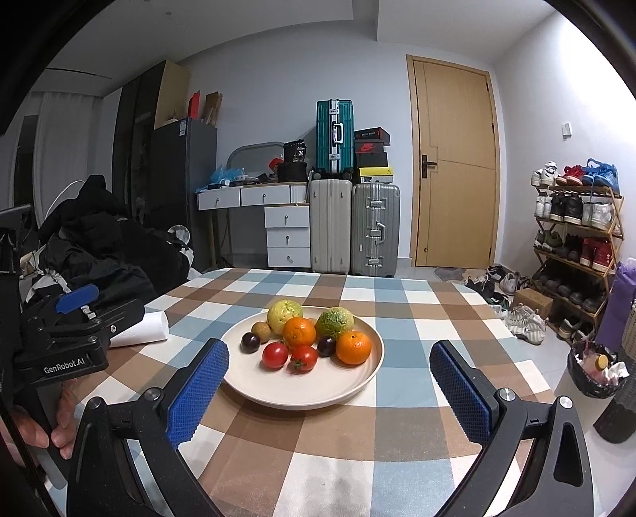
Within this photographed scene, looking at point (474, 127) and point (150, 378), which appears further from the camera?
point (474, 127)

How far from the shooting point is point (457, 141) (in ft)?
6.12

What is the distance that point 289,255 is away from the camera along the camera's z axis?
1.90 meters

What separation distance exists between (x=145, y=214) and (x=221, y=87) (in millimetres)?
1618

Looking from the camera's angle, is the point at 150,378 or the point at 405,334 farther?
the point at 405,334

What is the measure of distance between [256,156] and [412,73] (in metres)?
1.79

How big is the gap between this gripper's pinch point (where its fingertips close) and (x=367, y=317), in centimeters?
27.0

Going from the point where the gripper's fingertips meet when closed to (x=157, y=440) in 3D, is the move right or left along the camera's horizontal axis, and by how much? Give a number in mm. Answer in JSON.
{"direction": "left", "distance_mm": 49}

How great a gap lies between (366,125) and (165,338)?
2.29 metres

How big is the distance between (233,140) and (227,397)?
101.39 inches

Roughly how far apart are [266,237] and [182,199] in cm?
87.9

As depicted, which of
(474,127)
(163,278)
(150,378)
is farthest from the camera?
(474,127)

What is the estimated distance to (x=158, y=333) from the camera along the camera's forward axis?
28.4 centimetres

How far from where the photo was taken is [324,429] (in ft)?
0.61

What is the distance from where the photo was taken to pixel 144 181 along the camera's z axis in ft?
6.16

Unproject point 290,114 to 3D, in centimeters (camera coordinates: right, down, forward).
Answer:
(-37.5, -155.4, 197.5)

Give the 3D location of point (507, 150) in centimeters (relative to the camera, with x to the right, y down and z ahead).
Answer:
(182.0, -128.0, 176.2)

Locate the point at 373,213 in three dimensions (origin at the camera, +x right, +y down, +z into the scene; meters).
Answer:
(0.308, -0.439, 1.676)

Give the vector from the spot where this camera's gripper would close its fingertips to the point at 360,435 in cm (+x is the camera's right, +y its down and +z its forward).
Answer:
(2.6, 10.2, 4.8)

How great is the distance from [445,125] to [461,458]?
253.6 centimetres

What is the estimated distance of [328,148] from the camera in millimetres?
1636

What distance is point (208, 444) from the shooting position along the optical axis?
15.4cm

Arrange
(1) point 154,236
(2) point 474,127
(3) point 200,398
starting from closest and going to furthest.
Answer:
(3) point 200,398
(1) point 154,236
(2) point 474,127

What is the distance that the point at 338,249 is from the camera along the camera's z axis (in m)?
1.82

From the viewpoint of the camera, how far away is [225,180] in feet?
6.09

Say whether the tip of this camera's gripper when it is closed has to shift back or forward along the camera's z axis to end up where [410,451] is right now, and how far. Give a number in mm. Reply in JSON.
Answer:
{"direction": "forward", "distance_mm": 26}

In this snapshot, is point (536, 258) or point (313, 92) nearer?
point (536, 258)
